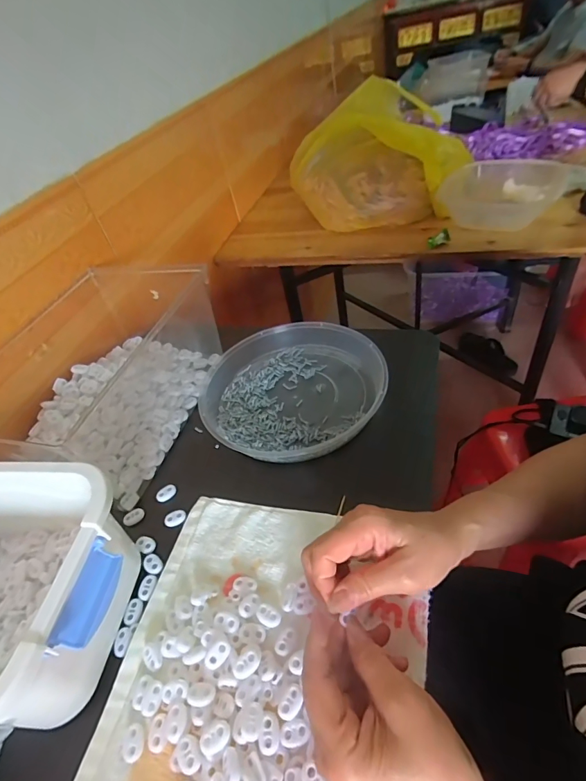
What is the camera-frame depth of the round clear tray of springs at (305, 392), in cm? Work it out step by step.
Edges: (200, 392), (386, 392)
Real size across the view: about 24.1 cm
Apparent size = 386 - 200 = 186 px
Focal length: about 400 px
Depth = focal length * real size / apparent size = 400 * 24.1 / 186 = 51.8 cm
